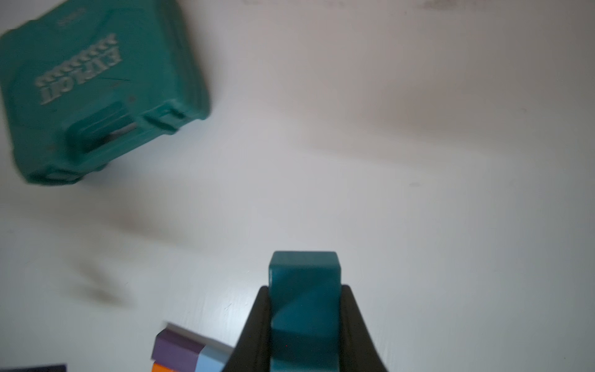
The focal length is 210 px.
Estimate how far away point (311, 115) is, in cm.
26.0
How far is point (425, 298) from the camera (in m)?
0.231
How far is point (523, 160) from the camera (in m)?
0.227
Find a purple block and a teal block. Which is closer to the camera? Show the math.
Purple block: pixel (176, 352), depth ~ 25.6 cm
Teal block: pixel (304, 274), depth ~ 8.0 cm
Comparison: 8.0 < 25.6
Answer: teal block
